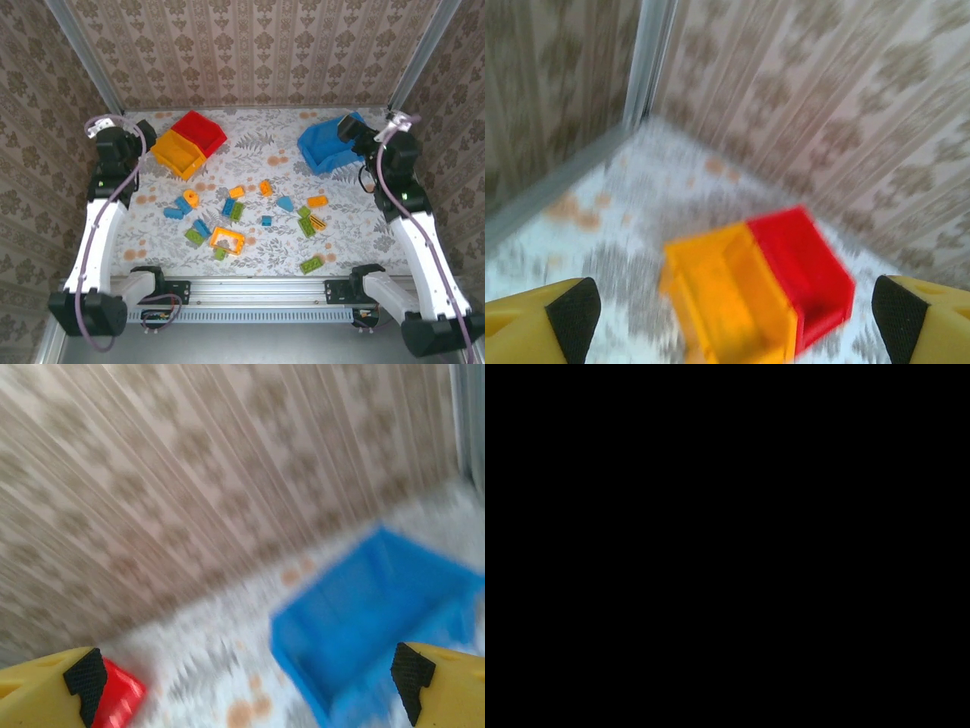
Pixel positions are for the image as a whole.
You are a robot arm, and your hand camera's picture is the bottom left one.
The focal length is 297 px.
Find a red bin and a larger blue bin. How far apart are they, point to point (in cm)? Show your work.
Red bin: at (121, 698), depth ≈ 57.1 cm
Larger blue bin: at (371, 614), depth ≈ 45.2 cm
Offset in the image plane ≈ 47.5 cm
Depth offset = 57.1 - 45.2 = 11.9 cm
Straight-line distance = √(offset in the image plane² + depth offset²) = √(47.5² + 11.9²) = 49.0 cm
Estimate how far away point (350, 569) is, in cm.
42.3
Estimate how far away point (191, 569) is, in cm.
66.7
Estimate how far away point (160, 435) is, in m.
0.477
